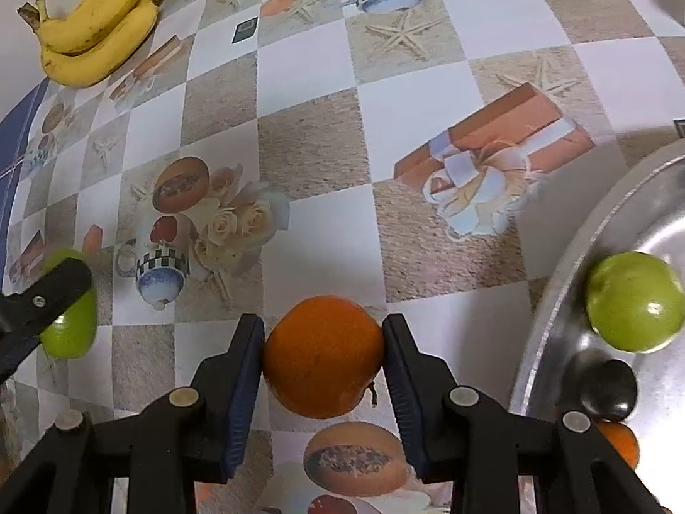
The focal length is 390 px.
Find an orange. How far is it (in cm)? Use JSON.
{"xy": [321, 357], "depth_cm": 10.4}
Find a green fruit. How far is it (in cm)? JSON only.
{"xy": [636, 300], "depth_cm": 10.4}
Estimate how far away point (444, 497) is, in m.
0.140
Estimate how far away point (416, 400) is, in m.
0.080
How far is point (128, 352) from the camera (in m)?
0.237
